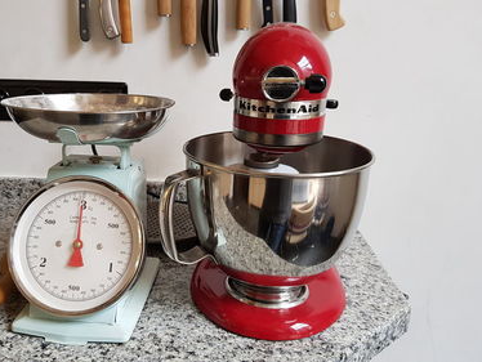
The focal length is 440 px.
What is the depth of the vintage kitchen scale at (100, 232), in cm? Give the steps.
Endpoints: (86, 93), (86, 343)
Physical span: about 33.1 cm
Span in pixels = 343 - 93 = 250 px
Depth = focal length * physical span / span in pixels = 440 * 33.1 / 250 = 58.3 cm
